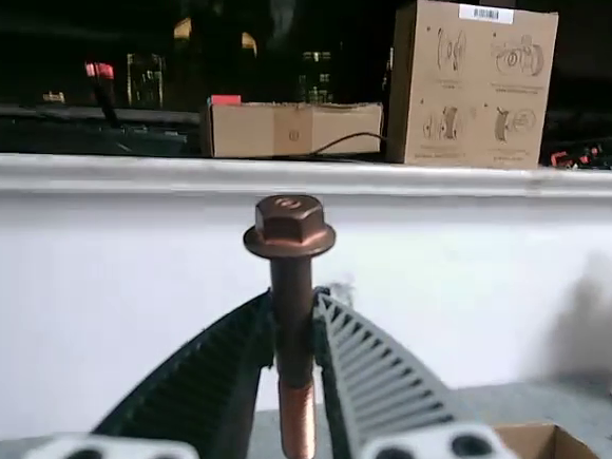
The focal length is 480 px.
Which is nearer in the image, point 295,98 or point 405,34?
point 405,34

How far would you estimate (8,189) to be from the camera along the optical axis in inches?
16.28

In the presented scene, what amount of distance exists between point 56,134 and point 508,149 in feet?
1.640

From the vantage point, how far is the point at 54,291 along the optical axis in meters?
0.444

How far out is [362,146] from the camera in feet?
1.683

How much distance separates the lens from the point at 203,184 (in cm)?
45.6

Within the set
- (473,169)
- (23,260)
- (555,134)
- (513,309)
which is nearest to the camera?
(23,260)

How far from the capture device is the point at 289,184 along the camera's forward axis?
1.560 feet

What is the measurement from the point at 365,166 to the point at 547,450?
0.306 metres

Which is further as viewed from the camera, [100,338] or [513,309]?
[513,309]

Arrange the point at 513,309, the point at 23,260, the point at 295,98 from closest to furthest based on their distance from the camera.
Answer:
the point at 23,260 < the point at 513,309 < the point at 295,98

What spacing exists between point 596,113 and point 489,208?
0.372 m

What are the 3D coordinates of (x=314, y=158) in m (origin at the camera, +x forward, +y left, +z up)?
(0.505, -0.010, 0.075)

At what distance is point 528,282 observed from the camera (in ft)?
1.935

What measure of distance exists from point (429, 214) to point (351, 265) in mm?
108

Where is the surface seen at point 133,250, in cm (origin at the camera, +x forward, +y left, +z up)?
(45.8, 16.6, -2.0)

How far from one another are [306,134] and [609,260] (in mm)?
436

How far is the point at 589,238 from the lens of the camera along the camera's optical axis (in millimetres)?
605

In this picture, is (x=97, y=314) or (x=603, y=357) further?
(x=603, y=357)

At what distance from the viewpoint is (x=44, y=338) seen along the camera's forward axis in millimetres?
447

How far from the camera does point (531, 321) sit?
600mm

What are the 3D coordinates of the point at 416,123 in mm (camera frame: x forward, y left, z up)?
(552, -128, 122)

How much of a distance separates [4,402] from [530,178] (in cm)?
58.6
